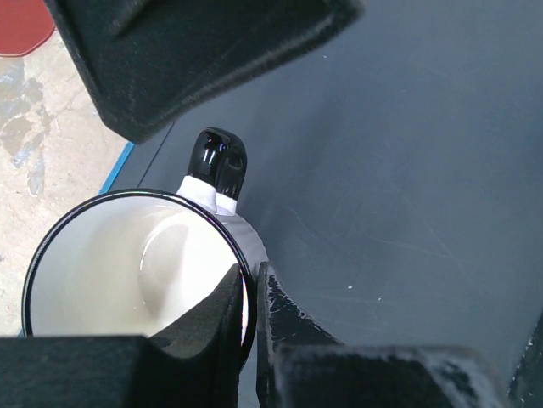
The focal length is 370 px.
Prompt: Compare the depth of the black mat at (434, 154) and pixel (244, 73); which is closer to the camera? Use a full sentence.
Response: Between the black mat at (434, 154) and pixel (244, 73), the one that comes first in depth is pixel (244, 73).

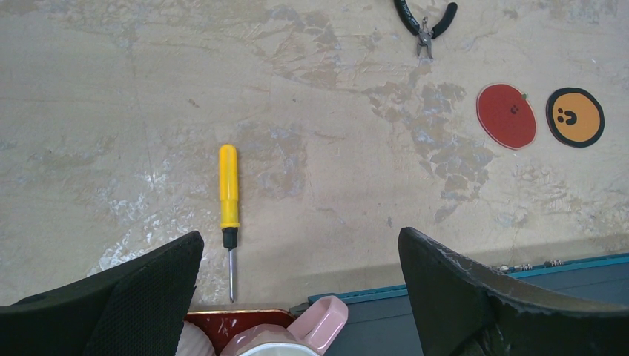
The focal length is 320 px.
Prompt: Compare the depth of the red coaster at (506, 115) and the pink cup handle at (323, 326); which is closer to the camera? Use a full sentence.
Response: Between the red coaster at (506, 115) and the pink cup handle at (323, 326), the one that comes first in depth is the pink cup handle.

